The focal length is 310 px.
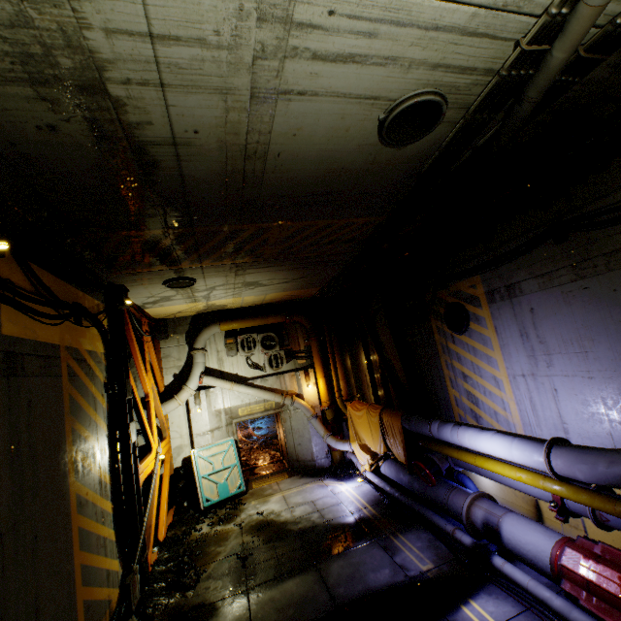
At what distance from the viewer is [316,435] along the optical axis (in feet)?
42.5

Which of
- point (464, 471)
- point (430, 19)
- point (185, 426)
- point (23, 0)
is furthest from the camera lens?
point (185, 426)

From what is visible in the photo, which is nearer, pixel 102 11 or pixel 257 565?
pixel 102 11

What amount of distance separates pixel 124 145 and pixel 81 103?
0.59 meters

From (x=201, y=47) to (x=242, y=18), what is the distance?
1.36ft

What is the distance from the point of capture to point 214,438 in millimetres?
12055

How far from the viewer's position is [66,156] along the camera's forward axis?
348cm

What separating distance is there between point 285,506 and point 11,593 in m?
8.03

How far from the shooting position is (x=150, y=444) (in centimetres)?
922

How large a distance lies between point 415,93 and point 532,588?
24.2 feet

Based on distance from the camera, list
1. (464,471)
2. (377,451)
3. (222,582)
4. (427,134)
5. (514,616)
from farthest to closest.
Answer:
(377,451) > (464,471) > (222,582) > (514,616) > (427,134)

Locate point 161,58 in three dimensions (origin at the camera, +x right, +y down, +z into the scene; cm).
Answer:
(-126, -214, 263)

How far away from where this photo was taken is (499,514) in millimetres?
6148

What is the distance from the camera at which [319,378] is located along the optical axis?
1330 centimetres

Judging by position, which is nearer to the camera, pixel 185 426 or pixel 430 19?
pixel 430 19

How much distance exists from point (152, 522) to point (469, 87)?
36.5 feet

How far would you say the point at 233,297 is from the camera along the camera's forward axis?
1133cm

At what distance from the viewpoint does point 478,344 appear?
7.40 meters

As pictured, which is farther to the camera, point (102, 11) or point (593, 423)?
point (593, 423)

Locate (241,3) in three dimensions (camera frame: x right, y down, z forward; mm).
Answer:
(-525, -2322, 2348)

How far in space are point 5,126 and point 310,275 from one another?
791 cm

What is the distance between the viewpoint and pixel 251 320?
13.0m

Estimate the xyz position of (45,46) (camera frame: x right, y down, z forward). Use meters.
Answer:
(-2.03, -2.03, 2.38)
